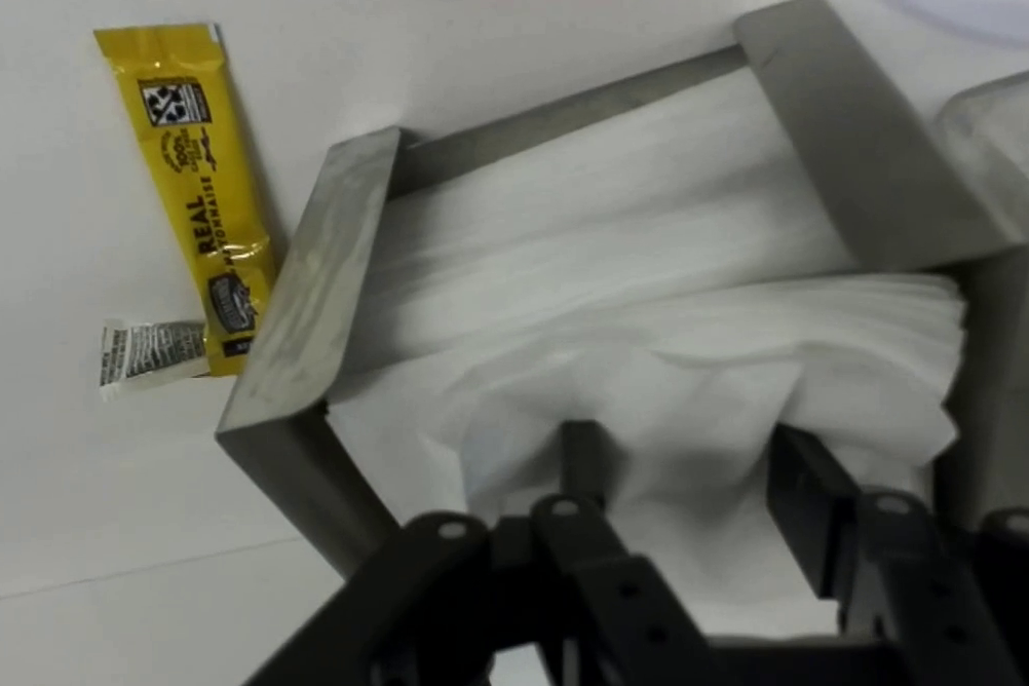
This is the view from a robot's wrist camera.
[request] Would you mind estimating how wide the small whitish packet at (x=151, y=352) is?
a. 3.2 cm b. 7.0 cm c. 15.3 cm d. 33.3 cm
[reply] a
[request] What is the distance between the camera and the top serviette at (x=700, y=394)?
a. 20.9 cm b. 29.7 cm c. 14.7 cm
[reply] c
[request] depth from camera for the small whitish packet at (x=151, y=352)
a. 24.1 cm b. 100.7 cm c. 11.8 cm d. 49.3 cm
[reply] a
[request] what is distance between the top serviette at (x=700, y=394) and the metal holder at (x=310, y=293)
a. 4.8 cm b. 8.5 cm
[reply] b
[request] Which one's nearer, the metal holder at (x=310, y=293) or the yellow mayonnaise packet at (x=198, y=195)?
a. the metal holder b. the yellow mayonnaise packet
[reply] a
